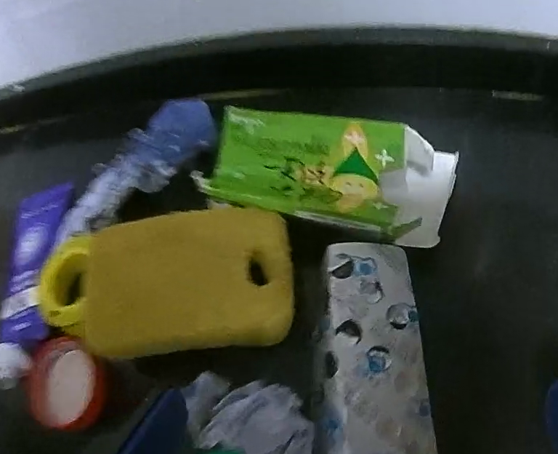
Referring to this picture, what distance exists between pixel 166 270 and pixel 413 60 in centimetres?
19.4

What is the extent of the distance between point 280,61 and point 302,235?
123mm

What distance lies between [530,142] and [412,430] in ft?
0.612

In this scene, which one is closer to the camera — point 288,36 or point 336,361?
point 336,361

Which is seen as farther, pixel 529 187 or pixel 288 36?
pixel 288 36

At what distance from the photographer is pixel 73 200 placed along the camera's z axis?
30.3 cm

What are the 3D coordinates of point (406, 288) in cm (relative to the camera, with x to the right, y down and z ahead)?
(5.8, 2.8, 19.8)

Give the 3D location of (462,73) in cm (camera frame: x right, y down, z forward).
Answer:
(11.4, -10.2, 26.1)

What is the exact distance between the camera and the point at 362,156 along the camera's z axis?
0.214 m

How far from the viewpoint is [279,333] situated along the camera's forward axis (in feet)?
0.651

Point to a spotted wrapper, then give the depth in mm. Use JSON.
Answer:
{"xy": [378, 367], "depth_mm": 178}

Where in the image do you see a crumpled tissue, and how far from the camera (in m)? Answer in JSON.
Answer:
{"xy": [261, 451], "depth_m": 0.161}

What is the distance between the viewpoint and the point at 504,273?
0.667ft

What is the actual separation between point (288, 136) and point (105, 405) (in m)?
0.171

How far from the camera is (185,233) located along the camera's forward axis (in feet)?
0.707

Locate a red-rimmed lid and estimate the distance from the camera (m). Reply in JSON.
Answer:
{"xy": [67, 385], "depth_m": 0.220}

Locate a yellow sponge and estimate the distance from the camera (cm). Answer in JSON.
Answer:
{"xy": [189, 287], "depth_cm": 20.3}

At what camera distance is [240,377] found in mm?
208

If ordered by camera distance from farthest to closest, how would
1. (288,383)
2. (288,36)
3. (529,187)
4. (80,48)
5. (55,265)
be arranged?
1. (80,48)
2. (288,36)
3. (55,265)
4. (529,187)
5. (288,383)

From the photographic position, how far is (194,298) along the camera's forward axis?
0.200 meters

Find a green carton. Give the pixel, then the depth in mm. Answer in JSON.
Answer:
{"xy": [323, 171], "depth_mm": 227}

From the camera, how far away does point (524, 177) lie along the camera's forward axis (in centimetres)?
22.9
